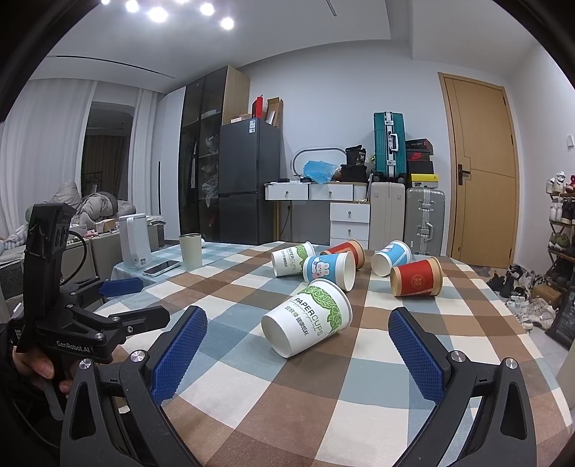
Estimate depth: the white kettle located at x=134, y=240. about 72 cm
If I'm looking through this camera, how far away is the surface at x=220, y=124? about 219 cm
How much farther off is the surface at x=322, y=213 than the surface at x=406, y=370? about 216 cm
